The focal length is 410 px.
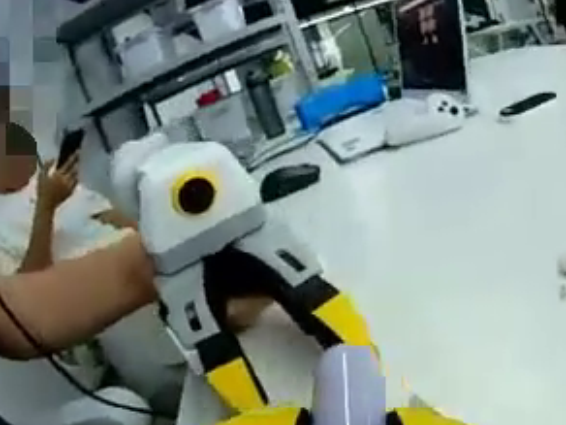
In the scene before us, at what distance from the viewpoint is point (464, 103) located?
2.014ft

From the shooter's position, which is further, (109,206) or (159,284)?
(109,206)

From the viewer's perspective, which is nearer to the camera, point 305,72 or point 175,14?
point 305,72

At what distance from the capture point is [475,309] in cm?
21.8

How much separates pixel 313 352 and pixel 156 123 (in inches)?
143.94

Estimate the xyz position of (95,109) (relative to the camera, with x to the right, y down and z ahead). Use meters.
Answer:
(-1.129, -0.595, 2.200)

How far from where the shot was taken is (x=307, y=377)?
0.759 ft

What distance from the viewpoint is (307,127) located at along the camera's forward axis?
117.4 centimetres

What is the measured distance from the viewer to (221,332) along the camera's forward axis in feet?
0.69

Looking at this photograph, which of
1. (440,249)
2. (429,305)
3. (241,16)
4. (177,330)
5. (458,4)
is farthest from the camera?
(241,16)

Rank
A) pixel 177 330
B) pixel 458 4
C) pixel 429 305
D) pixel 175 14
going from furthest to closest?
pixel 175 14, pixel 458 4, pixel 429 305, pixel 177 330

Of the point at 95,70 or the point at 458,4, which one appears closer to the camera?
the point at 458,4

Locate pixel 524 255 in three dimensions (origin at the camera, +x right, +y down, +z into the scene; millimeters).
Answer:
(161, 29, 240)

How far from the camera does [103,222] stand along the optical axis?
1.20m

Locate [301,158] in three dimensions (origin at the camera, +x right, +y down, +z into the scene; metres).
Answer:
(0.036, -0.108, 0.817)

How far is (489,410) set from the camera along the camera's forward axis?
15.2 cm

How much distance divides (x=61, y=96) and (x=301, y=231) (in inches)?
92.40

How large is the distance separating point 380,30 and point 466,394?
6.43 metres

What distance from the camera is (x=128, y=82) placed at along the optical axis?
2.07 metres

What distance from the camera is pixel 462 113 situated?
56.9 cm

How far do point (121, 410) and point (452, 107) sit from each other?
2.059 feet

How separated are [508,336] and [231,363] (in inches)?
5.71
